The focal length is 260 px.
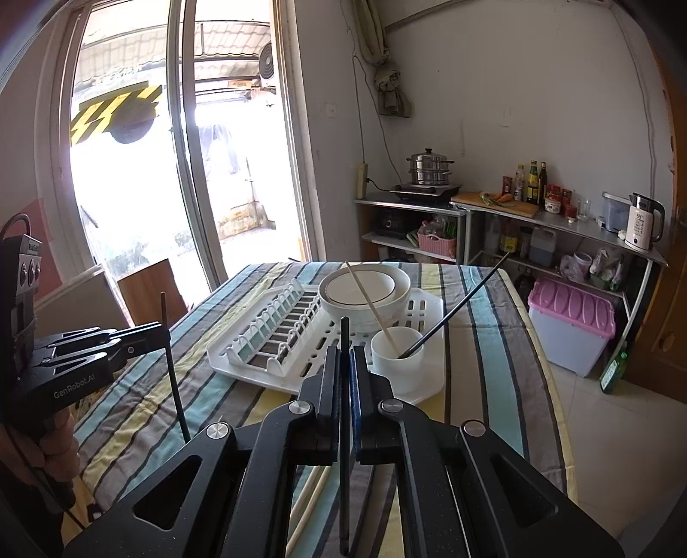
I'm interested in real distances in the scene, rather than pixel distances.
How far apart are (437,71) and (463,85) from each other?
0.208 m

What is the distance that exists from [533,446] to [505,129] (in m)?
1.663

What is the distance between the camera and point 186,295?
4.032 feet

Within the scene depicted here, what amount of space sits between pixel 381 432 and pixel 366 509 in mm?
219

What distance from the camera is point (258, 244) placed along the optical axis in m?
3.125

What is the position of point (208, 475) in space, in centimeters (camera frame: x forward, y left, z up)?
(4.7, 3.3, -4.6)

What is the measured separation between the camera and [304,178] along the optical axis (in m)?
1.465

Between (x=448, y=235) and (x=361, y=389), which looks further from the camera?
(x=448, y=235)

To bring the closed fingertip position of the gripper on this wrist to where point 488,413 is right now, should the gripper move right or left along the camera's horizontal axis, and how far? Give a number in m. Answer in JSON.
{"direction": "right", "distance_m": 0.188}

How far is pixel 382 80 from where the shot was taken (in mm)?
1373

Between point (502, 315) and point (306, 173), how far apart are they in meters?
1.346

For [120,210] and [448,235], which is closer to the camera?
[120,210]

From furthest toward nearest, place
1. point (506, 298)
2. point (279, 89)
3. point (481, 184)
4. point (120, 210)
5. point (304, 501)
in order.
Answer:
point (481, 184), point (279, 89), point (120, 210), point (506, 298), point (304, 501)

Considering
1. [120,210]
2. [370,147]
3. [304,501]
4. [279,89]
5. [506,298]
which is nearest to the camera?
[304,501]

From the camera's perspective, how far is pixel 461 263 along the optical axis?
1.327 meters

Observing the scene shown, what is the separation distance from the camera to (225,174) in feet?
8.831

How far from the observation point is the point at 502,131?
1.172m

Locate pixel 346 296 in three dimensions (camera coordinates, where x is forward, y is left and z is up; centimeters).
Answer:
(46.4, -0.9, -1.4)

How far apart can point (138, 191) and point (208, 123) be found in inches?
84.24

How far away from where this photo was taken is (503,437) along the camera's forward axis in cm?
23.7

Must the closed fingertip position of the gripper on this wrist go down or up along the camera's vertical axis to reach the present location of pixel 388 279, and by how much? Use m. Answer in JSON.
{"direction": "up", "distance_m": 0.052}

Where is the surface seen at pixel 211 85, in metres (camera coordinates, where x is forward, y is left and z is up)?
(2.118, 1.518, 2.369)

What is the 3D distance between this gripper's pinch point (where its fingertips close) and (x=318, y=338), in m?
0.327

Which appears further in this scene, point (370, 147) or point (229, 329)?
point (370, 147)

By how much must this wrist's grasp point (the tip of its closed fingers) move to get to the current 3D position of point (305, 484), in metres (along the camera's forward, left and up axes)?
(0.098, 0.040, -0.176)

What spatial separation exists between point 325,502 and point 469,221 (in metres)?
1.311

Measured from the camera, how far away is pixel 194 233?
1.172 metres
